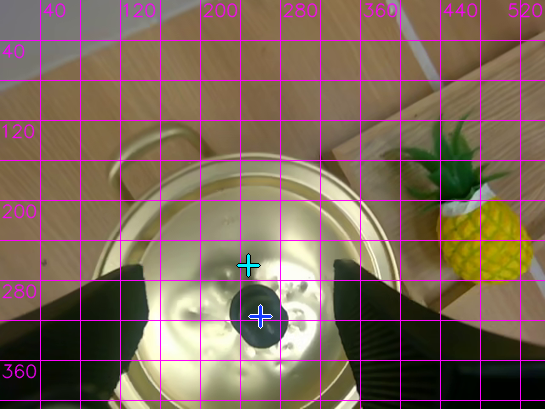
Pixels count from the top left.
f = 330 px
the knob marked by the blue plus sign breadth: 3.1 cm.
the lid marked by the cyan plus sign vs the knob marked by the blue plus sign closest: The knob.
